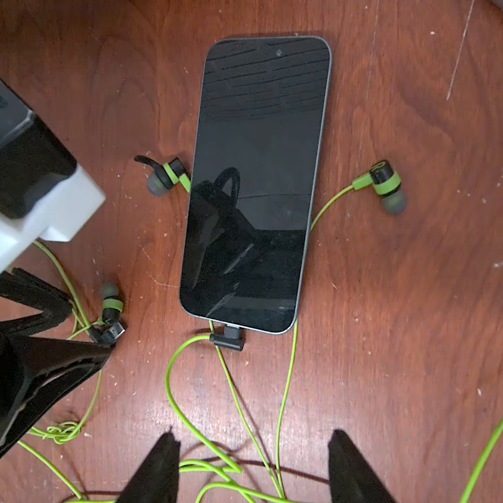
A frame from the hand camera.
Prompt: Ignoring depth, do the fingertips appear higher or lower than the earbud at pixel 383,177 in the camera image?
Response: Lower

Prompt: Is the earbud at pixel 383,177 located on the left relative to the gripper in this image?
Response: No

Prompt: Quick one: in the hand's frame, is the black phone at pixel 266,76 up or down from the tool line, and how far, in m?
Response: Up: 0.09 m

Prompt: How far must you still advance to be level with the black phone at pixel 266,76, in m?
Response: 0.14 m

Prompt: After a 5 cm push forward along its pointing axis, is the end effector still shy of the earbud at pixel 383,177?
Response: Yes

